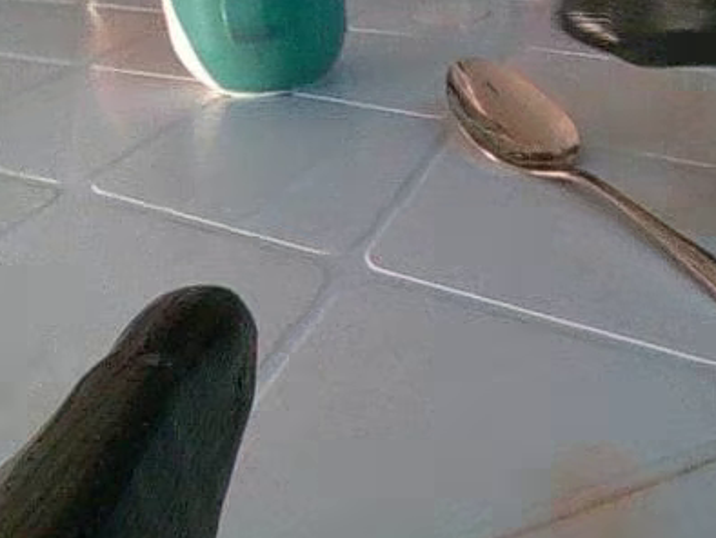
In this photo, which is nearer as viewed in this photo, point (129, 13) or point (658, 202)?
point (658, 202)

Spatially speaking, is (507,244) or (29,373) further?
(507,244)

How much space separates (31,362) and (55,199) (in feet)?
0.290

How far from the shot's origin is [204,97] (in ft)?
1.052

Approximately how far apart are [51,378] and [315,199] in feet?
0.309

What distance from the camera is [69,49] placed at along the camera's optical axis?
40.7cm

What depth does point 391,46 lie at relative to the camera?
1.212ft

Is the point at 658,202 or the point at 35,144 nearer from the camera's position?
the point at 658,202

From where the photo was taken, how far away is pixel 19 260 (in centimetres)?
21.1

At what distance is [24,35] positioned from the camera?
445 mm

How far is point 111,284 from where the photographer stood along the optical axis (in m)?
0.197

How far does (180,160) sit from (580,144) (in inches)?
5.44

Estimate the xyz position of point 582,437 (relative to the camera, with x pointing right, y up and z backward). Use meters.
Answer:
(0.043, -0.032, -0.135)

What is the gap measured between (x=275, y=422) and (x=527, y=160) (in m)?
0.131

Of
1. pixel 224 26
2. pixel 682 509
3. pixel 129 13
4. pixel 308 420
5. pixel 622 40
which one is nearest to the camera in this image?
pixel 682 509

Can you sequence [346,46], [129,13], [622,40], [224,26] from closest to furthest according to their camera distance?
[622,40], [224,26], [346,46], [129,13]

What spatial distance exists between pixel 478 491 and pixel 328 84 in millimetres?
230

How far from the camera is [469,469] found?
0.133 meters

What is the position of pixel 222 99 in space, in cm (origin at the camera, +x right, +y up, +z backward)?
(-5.6, 7.1, -31.7)

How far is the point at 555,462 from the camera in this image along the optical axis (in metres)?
0.131

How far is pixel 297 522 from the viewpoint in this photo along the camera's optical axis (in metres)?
0.127

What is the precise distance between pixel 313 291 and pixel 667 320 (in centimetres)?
8.5

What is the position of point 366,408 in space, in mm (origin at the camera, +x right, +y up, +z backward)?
(2, -28, -149)
